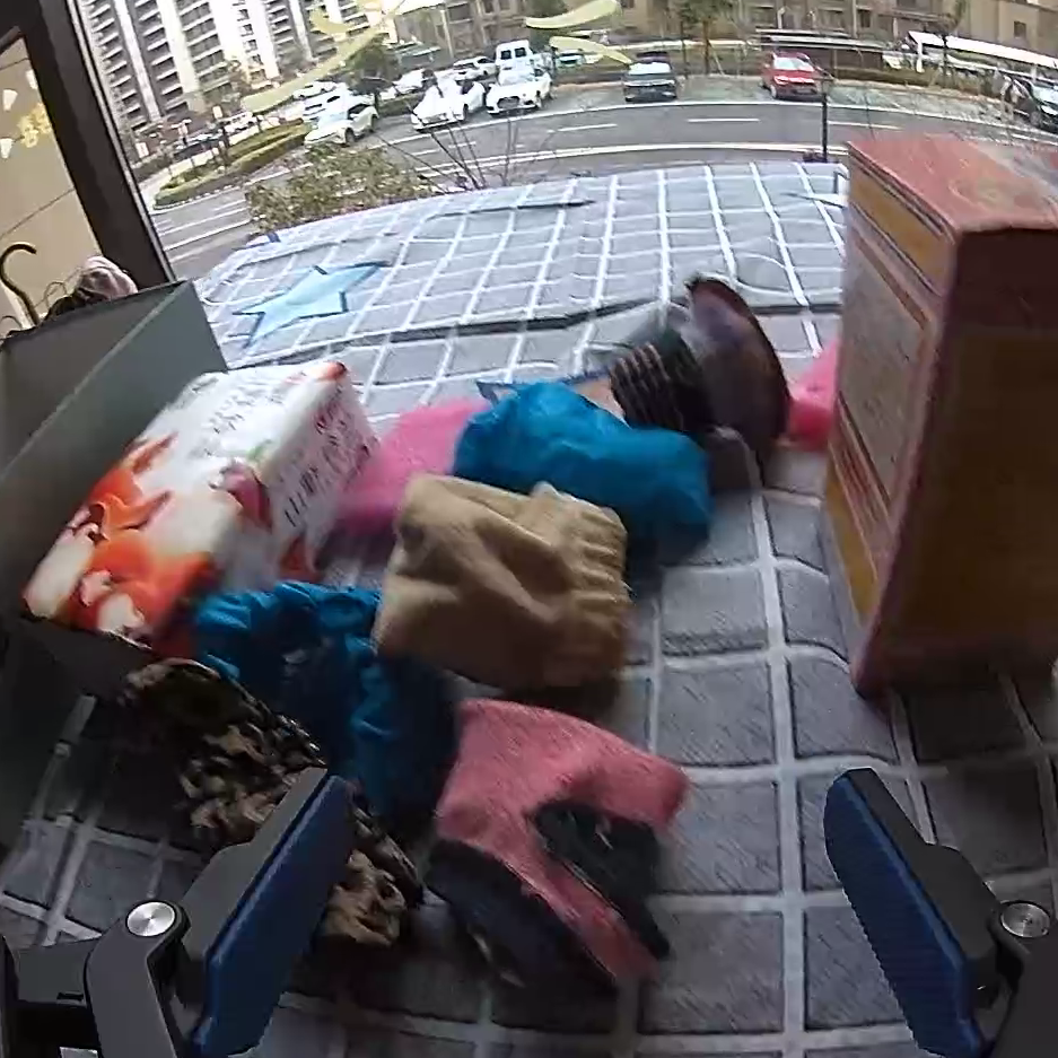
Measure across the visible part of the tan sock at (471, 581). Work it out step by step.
Real size ≈ 6.7 cm
Edge pixels: (386, 574), (626, 595)
Apparent size = √((626 − 386)² + (595 − 574)²) = 241 px
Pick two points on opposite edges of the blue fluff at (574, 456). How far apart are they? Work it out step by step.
Real size ≈ 9.0 cm
Edge pixels: (476, 415), (712, 515)
Apparent size = √((712 − 476)² + (515 − 415)²) = 256 px
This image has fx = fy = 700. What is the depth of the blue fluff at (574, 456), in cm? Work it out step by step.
Depth = focal length × real size / apparent size = 700 × 9.0 / 256 = 24.6 cm
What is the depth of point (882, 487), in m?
0.16
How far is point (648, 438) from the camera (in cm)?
23.2
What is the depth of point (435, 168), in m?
0.95
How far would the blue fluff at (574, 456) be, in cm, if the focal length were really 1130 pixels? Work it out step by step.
Depth = focal length × real size / apparent size = 1130 × 9.0 / 256 = 39.7 cm
